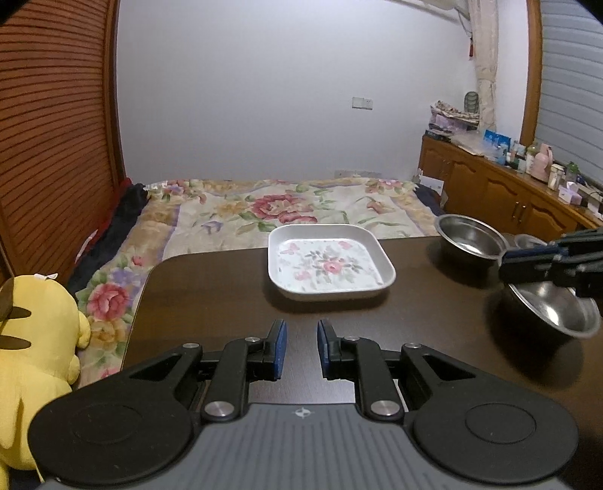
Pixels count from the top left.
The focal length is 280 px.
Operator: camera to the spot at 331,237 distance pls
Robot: 0.41 meters
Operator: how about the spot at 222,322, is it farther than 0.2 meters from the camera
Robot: Yep
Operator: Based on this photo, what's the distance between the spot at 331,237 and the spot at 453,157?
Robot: 1.88 meters
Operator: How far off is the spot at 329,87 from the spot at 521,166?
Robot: 1.47 meters
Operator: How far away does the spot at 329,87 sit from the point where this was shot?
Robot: 1.78 meters
